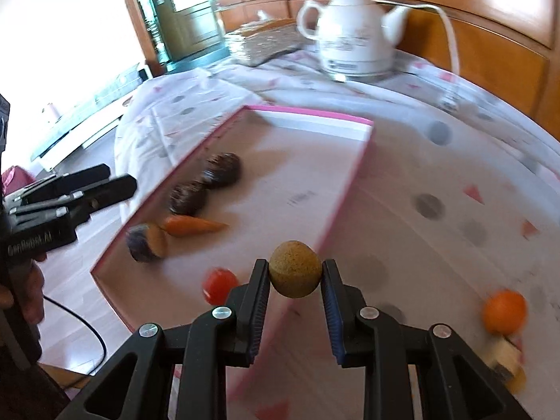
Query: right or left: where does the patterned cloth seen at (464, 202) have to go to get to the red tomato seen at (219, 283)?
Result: left
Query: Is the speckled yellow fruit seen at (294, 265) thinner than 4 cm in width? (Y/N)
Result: Y
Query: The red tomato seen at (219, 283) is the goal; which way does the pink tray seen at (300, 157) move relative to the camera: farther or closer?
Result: closer
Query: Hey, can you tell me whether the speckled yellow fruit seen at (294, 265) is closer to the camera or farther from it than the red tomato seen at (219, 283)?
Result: closer
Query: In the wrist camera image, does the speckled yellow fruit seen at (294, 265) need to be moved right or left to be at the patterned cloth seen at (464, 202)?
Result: right
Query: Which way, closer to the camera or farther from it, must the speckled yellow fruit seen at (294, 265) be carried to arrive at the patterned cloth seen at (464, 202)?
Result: farther
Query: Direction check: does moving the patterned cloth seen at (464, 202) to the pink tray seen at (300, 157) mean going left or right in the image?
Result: left
